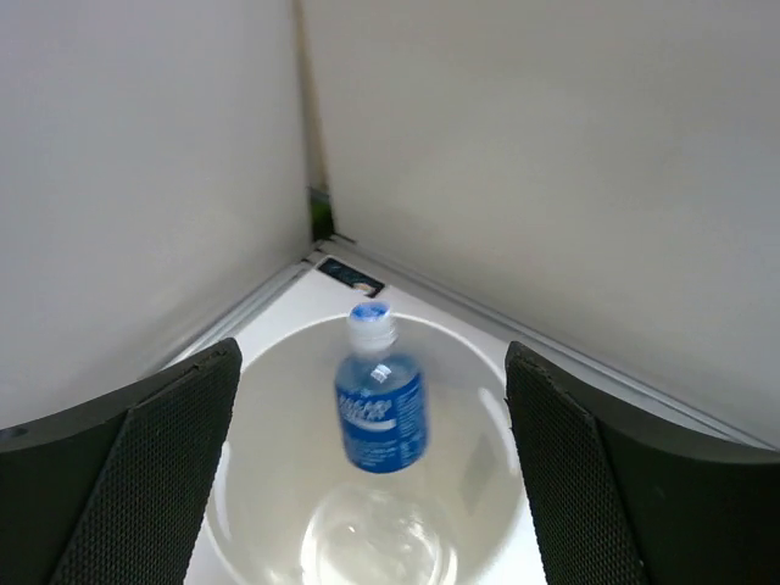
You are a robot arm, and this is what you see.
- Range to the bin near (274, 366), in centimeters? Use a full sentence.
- The range from the camera to the bin near (274, 366) is 32.8 cm.
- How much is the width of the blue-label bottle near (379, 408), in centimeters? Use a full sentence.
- The width across the blue-label bottle near (379, 408) works out to 6.4 cm.
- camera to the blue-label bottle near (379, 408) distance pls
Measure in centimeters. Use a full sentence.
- The blue-label bottle near (379, 408) has a depth from the camera of 32.7 cm.
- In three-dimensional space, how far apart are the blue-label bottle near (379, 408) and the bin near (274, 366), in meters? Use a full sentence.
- The real-world distance between the blue-label bottle near (379, 408) and the bin near (274, 366) is approximately 0.078 m.
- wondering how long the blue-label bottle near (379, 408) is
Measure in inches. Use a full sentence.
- In the real world, the longest dimension of the blue-label bottle near (379, 408) is about 4.9 in.
